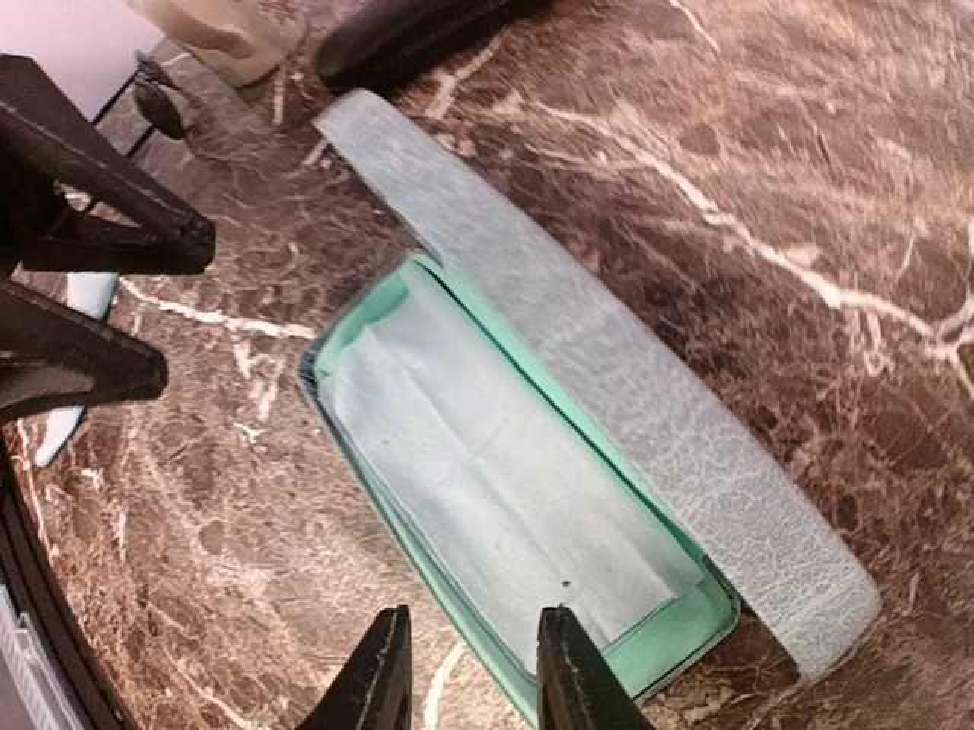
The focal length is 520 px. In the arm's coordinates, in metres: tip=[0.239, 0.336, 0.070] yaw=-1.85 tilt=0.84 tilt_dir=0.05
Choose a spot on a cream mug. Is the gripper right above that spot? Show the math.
Cream mug: pixel (241, 38)
Spot straight below the gripper: (540, 599)
Gap right in the image: about -0.163 m
Gap up in the image: about 0.299 m
Image right, in the arm's axes = (cos(yaw), sin(yaw)) = (cos(-1.85), sin(-1.85)) = (-0.276, -0.961)
Image up, in the arm's axes = (-sin(yaw), cos(yaw)) = (0.961, -0.276)
Move = gap right * image right + gap up * image up = -0.163 * (-0.276, -0.961) + 0.299 * (0.961, -0.276) = (0.332, 0.074) m
New position = tip + move = (0.239, 0.336) + (0.332, 0.074) = (0.571, 0.410) m
Length of the move = sqrt(0.332^2 + 0.074^2) = 0.340 m
Lined up (within 0.02 m)? 0.340 >= 0.02, so no
